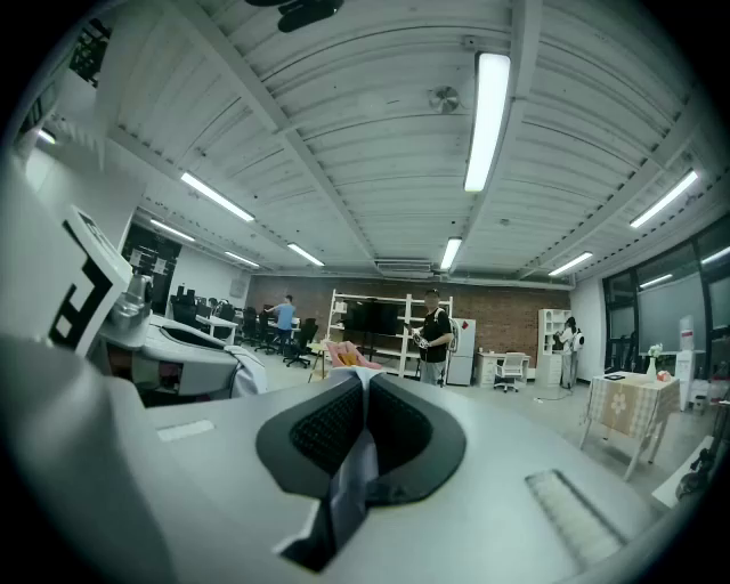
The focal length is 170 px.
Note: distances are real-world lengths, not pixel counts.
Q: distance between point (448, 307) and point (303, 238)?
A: 3.6 m.
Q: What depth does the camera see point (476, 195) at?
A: 1.8 m.
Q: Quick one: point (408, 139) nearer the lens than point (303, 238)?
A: Yes.
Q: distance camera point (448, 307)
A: 3.7 m.
